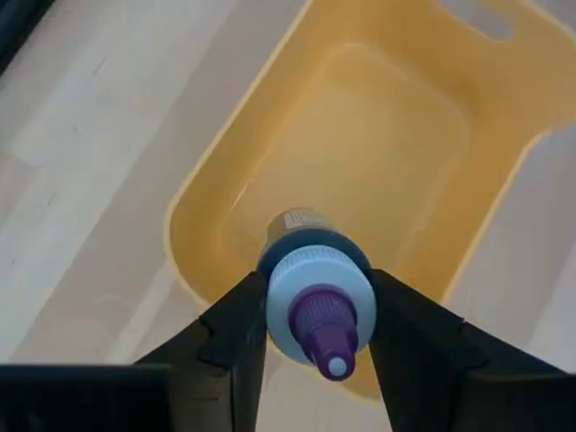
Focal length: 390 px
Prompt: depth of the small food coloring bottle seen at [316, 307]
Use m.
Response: ~0.085 m

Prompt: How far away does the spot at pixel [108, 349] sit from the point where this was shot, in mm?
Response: ~224 mm

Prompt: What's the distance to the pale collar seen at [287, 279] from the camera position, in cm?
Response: ~9.2 cm

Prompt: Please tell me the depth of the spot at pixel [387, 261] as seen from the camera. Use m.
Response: ~0.252 m

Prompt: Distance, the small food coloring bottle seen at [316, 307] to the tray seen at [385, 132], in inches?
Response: ~7.8 in

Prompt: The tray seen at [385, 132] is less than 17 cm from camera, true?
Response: No

